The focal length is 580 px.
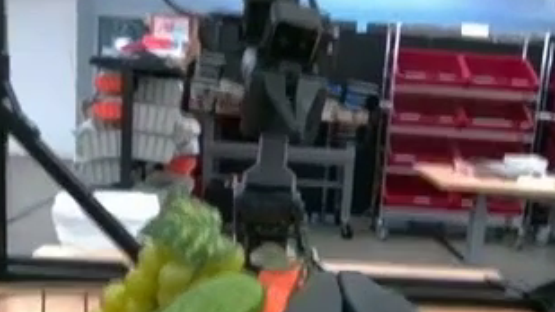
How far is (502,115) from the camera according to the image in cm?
450.0

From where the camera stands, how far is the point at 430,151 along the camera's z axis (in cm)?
448.2

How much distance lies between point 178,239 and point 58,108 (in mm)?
5540

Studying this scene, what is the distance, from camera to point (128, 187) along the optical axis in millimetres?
2767

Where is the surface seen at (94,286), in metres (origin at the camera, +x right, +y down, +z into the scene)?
(-0.239, 0.170, 0.748)

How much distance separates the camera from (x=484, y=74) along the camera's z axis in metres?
4.497

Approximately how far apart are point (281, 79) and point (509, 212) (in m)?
4.550

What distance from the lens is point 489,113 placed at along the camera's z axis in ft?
14.764

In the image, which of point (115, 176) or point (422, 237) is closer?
point (115, 176)

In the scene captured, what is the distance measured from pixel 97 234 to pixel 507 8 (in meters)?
4.481

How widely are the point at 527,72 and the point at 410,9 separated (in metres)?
1.339

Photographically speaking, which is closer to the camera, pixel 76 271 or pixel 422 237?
pixel 76 271

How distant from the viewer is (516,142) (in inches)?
175.97

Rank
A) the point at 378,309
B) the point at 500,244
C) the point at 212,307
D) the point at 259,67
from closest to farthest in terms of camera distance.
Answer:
the point at 378,309
the point at 212,307
the point at 259,67
the point at 500,244

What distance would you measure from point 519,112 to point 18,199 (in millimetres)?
3961

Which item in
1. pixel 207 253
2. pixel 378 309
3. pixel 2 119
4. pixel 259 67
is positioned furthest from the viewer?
pixel 2 119

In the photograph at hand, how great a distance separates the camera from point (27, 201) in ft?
14.849

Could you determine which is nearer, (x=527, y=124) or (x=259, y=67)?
(x=259, y=67)

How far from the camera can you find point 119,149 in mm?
2710

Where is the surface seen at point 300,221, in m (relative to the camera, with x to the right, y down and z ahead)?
(0.030, 0.085, 0.749)

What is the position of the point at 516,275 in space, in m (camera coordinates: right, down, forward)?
(1.530, 0.767, 3.678)

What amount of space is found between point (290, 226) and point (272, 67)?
0.871ft

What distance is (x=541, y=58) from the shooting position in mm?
4677
